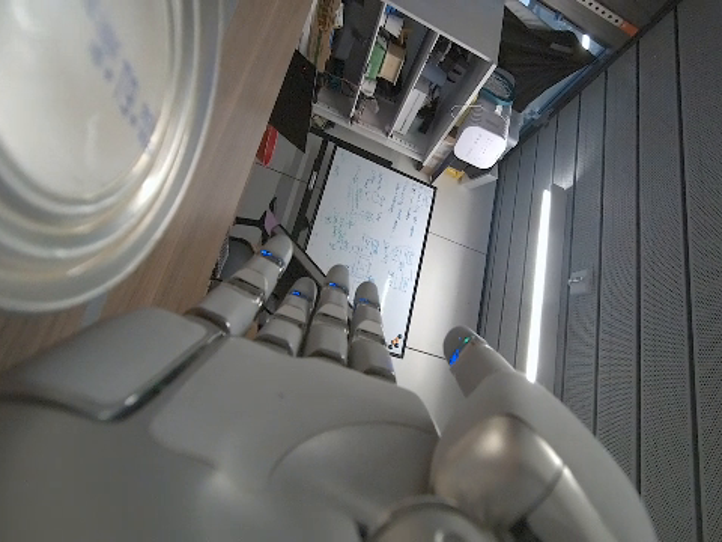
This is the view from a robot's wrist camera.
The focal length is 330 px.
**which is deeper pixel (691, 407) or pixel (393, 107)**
pixel (393, 107)

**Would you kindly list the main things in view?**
Robot hand, round container, whiteboard, shelves, light strip, wall panels

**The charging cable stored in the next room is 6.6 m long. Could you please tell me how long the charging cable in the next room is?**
6.6 m

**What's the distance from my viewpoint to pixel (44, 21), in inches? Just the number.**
1.6

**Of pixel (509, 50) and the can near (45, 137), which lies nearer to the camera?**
can near (45, 137)

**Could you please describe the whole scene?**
A grey robotic hand with small blue lights on its fingers reaches into a room that appears tilted in the view. A round, shiny container is close to the camera by a wood-toned surface, and a whiteboard covered in writing is in the background. Cluttered shelves stand beyond it, and a dark panelled wall with a bright light strip runs along the right.

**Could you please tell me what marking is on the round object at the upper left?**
Blurry blue printed characters

